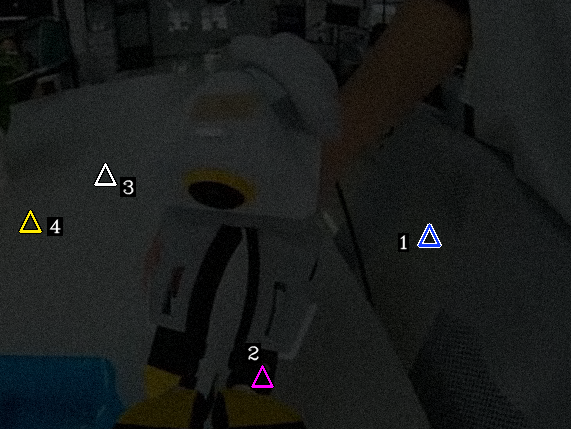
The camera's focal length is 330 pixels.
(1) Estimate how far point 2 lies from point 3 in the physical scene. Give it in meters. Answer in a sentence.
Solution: They're about 0.463 meters apart.
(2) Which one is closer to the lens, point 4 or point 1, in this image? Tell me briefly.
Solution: Should be point 1.
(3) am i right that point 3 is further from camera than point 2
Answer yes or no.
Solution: yes
